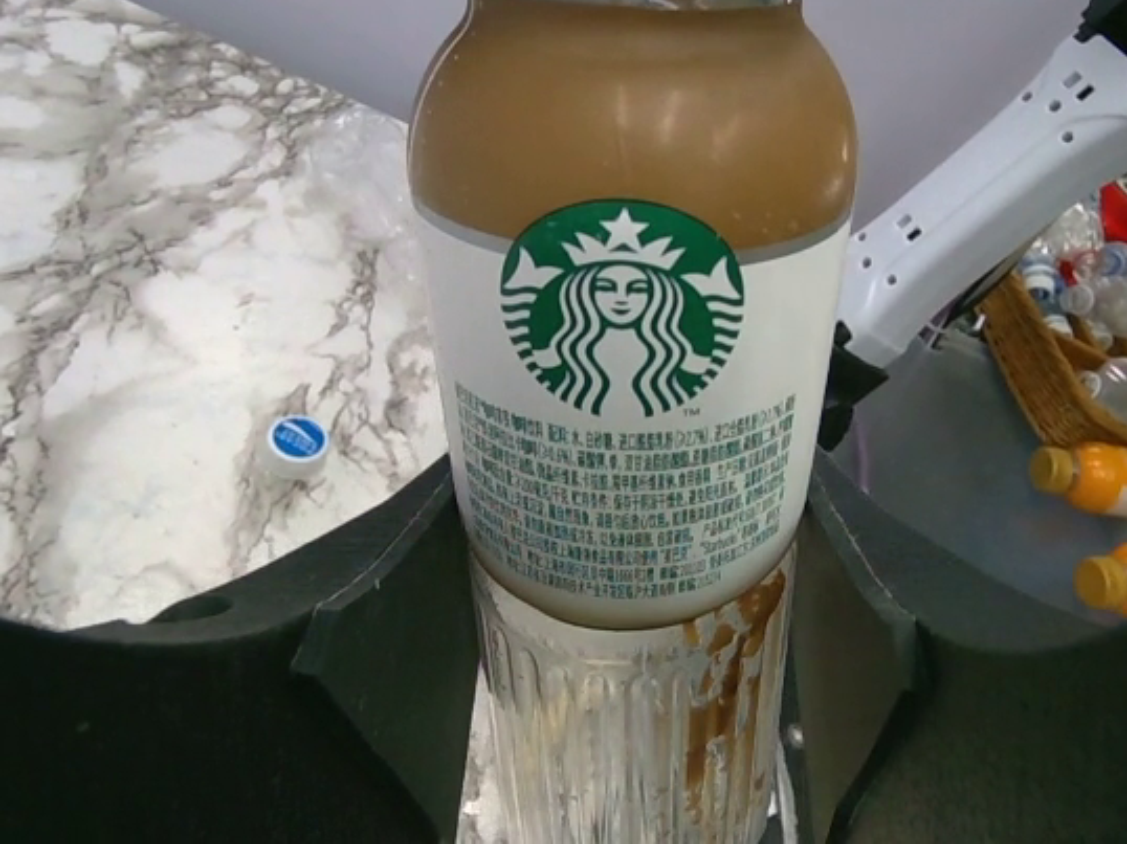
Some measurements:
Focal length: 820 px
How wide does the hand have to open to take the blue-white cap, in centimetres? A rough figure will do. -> 3 centimetres
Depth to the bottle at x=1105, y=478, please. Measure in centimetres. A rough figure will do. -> 72 centimetres
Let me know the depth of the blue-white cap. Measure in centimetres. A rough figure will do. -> 41 centimetres
